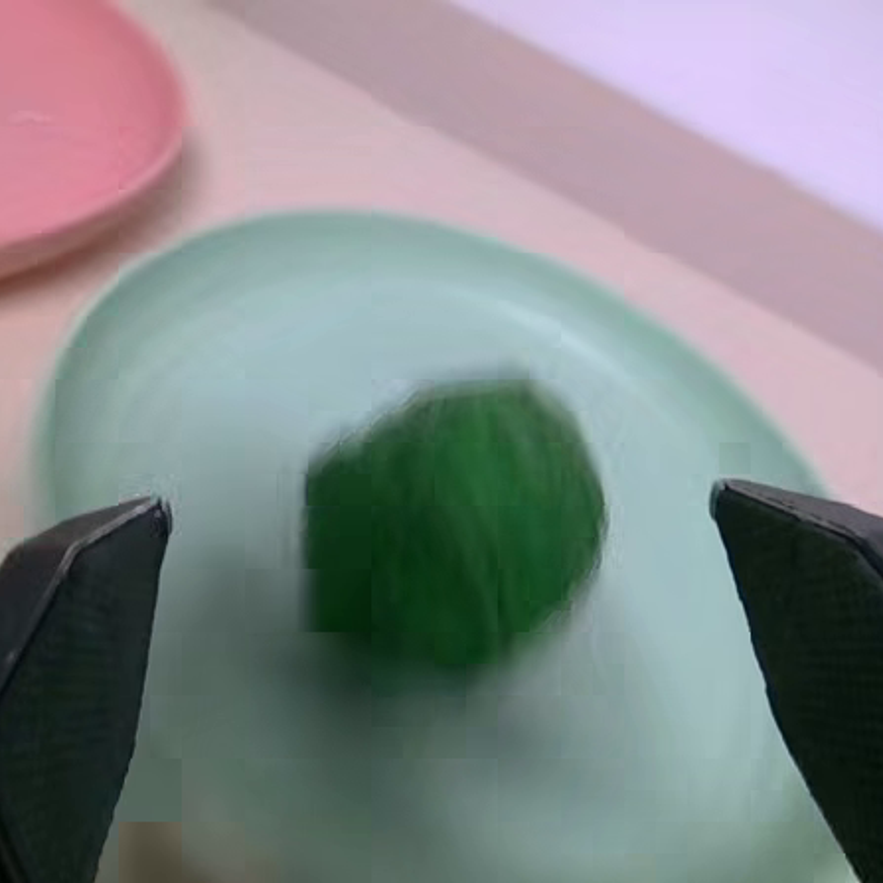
please estimate depth for the bumpy green ball near x=457, y=522
No need to be exact.
Answer:
12cm
Grasp planning: width of the bumpy green ball near x=457, y=522? No need to be exact.
Answer:
5cm
